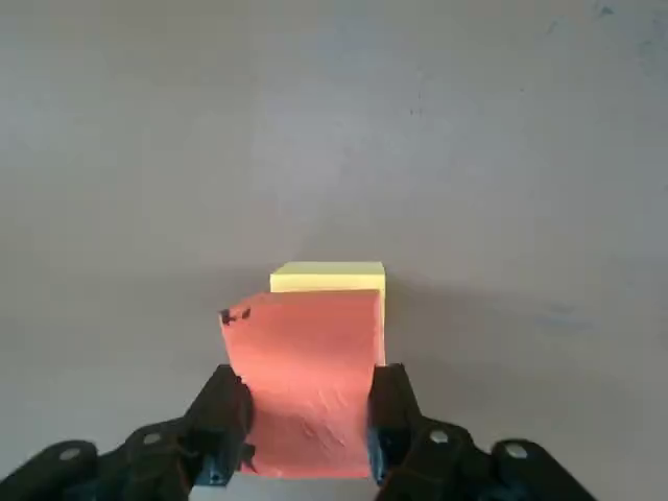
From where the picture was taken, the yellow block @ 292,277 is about 8.4 inches away.
